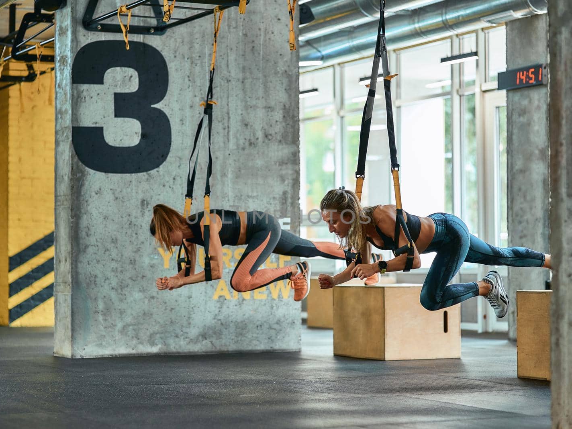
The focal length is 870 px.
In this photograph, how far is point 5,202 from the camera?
14561mm

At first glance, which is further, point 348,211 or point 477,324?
point 477,324

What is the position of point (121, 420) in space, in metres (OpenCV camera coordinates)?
(-0.95, 1.19, 5.02)

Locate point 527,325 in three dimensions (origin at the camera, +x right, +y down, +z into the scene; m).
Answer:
(2.03, 0.94, 7.36)

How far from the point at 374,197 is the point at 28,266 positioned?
6036 mm

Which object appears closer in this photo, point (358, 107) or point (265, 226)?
point (265, 226)

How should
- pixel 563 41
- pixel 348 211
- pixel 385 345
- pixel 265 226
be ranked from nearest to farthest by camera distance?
pixel 563 41, pixel 348 211, pixel 265 226, pixel 385 345

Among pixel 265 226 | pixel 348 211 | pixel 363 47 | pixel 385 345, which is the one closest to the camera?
pixel 348 211

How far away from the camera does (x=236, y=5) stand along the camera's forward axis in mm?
7394

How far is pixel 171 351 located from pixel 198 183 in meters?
1.85

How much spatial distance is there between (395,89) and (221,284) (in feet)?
21.0

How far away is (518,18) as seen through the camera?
11.3m

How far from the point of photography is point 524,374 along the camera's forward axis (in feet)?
24.0

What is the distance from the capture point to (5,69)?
45.7 ft

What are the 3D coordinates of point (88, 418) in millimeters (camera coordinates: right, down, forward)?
(-1153, 1190, 5074)

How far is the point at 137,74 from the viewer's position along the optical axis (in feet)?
30.9

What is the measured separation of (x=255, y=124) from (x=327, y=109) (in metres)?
6.60

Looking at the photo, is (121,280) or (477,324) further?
(477,324)

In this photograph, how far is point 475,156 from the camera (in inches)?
528

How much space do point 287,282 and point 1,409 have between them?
4900 millimetres

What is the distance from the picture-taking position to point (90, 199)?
9.13 m

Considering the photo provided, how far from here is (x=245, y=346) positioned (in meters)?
9.71

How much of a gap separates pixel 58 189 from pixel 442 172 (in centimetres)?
680
